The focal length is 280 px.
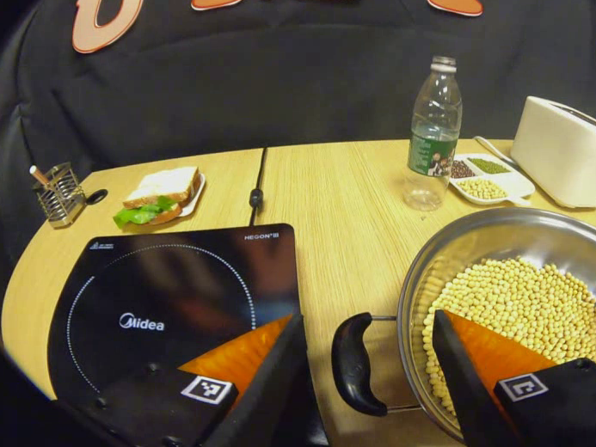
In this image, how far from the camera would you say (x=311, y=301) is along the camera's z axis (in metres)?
0.25

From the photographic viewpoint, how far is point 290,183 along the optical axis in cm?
43.6

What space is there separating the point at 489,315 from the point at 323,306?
0.493 ft

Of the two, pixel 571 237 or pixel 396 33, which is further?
pixel 396 33

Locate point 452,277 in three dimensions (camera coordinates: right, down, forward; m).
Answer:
(0.138, 0.060, 0.218)

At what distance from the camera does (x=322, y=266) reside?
0.28m

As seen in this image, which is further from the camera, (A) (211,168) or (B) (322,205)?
(A) (211,168)

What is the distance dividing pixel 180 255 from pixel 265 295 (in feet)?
0.33

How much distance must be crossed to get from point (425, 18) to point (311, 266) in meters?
0.54

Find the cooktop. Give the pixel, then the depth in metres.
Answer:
(155, 300), 0.202 metres

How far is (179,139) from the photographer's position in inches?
22.63

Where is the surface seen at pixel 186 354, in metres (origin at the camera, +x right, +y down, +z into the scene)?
(-0.084, 0.104, 0.162)

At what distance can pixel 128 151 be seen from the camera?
590mm

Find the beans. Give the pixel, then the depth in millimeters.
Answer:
[525, 309], 176 millimeters

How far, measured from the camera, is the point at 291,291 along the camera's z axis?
205mm

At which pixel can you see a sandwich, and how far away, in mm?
(159, 195), 366 mm

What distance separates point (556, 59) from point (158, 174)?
3.224ft

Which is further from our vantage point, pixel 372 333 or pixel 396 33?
pixel 396 33

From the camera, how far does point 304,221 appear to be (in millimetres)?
351

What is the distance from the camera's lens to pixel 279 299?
200 mm
